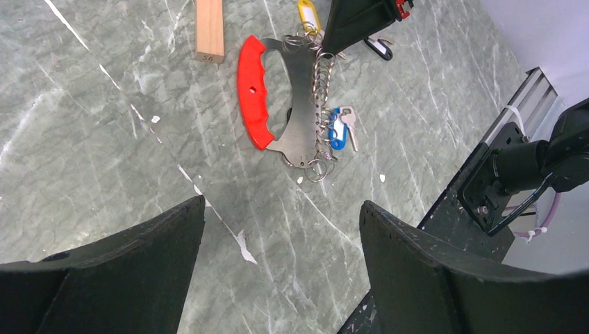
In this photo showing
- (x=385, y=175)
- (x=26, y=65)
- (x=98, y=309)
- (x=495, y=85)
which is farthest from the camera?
(x=495, y=85)

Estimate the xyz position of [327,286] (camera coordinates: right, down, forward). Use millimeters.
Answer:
(33, 113, 289)

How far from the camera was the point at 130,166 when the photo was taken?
239 mm

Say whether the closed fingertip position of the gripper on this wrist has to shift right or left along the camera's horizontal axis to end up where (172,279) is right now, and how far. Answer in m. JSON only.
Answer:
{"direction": "left", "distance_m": 0.039}

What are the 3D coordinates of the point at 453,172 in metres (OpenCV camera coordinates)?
(0.215, 0.005, 0.403)

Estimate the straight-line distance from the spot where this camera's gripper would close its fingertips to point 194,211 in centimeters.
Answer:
4.1

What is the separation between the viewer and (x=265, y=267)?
26.7 centimetres

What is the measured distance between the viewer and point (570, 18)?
50.5 cm

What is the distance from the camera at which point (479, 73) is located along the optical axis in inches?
19.13

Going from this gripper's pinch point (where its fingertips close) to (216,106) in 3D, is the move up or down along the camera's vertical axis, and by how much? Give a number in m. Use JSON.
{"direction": "up", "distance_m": 0.075}

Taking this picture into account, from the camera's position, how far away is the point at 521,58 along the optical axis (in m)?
0.583

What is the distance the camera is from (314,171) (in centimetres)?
31.1

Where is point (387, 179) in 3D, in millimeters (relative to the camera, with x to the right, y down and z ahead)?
(109, 12, 350)

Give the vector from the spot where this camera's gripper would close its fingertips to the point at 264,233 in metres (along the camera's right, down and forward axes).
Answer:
(-0.021, 0.041, 0.125)

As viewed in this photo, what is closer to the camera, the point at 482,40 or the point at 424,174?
the point at 424,174

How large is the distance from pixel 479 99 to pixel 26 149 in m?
0.556

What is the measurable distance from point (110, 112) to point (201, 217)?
158mm

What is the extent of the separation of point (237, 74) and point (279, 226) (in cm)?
15.2

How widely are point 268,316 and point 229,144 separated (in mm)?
157

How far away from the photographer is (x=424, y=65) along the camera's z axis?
1.401 feet

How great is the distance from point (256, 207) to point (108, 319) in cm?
20.4

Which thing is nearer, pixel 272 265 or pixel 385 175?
pixel 272 265

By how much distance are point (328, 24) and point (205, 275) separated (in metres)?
0.269

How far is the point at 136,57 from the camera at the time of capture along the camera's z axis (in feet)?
0.851

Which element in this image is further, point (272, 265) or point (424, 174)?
point (424, 174)

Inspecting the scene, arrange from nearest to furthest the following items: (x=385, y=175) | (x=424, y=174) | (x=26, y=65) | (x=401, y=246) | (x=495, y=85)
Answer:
(x=401, y=246) < (x=26, y=65) < (x=385, y=175) < (x=424, y=174) < (x=495, y=85)

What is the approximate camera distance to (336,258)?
0.300 metres
